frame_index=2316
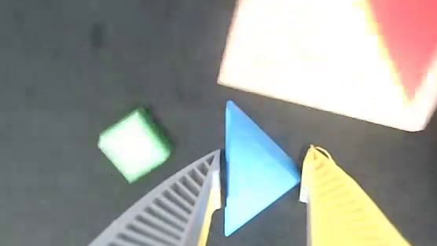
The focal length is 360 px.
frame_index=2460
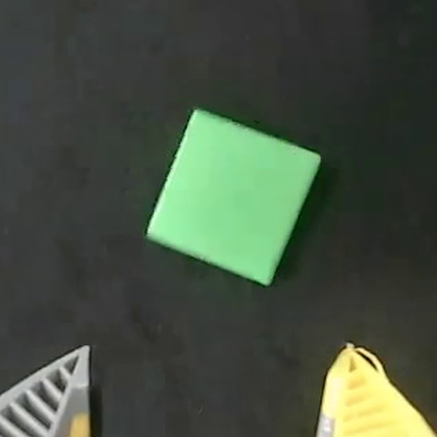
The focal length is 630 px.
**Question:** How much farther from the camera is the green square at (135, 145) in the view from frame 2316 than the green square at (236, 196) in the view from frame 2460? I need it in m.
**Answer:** 0.074 m

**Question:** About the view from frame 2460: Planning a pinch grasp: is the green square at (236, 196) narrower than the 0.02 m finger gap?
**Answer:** No

